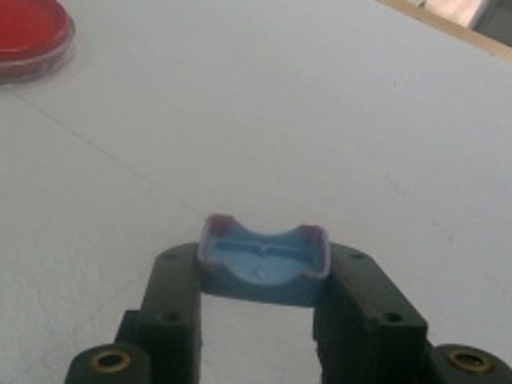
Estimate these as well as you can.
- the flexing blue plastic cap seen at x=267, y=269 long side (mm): 22
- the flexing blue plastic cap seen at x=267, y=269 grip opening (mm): 12
